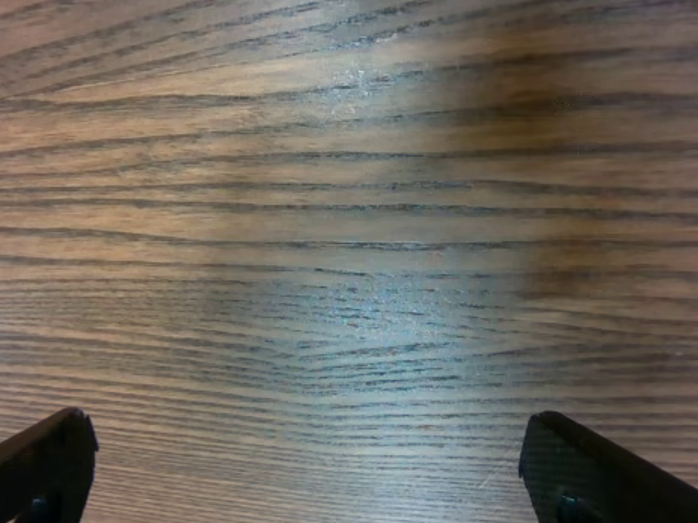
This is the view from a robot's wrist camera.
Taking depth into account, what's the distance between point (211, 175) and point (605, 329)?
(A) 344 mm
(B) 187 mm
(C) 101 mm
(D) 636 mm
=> C
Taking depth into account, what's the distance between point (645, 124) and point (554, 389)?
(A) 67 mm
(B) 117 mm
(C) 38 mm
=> A
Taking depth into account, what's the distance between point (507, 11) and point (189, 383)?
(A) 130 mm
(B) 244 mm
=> A
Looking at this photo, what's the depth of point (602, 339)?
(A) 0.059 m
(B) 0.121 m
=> B
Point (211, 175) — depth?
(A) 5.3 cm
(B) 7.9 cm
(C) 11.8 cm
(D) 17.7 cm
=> C
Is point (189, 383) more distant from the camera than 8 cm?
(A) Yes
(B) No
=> A
